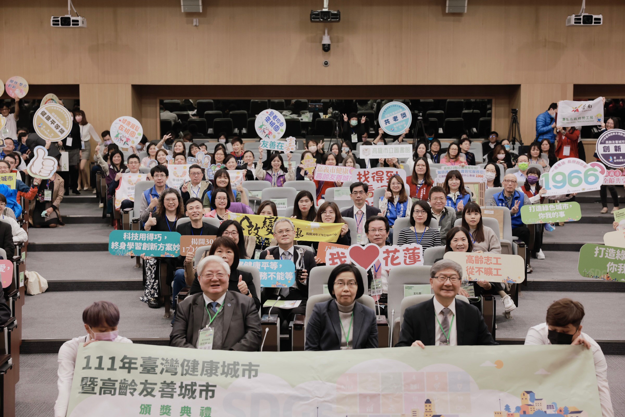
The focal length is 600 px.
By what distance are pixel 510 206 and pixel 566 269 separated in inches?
36.1

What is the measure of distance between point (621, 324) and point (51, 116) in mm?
7330

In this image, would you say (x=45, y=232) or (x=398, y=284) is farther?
(x=45, y=232)

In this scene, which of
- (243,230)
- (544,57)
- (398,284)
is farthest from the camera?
(544,57)

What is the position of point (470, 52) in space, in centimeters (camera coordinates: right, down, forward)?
(299, -296, 1146)

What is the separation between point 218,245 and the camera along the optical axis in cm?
405

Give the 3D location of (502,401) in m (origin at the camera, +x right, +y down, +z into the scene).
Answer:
(0.93, 0.94, 2.96)

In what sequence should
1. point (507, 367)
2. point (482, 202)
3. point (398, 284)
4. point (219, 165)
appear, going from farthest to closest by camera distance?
point (219, 165), point (482, 202), point (398, 284), point (507, 367)

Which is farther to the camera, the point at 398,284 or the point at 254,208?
the point at 254,208

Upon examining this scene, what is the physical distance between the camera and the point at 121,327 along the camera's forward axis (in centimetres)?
513

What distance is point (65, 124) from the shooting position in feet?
27.5

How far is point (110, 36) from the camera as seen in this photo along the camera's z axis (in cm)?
1149

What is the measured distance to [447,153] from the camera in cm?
915

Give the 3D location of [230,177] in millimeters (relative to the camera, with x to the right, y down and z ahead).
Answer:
(-997, -370, 7312)

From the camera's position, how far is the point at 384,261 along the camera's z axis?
4.62 m

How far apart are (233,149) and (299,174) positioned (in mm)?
1648

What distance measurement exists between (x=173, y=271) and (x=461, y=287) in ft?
8.27

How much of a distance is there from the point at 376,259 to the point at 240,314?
136cm

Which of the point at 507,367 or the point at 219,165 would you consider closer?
the point at 507,367

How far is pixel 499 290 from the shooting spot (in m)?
5.26

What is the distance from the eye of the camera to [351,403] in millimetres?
2947

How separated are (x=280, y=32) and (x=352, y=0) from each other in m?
1.49

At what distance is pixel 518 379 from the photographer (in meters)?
2.99
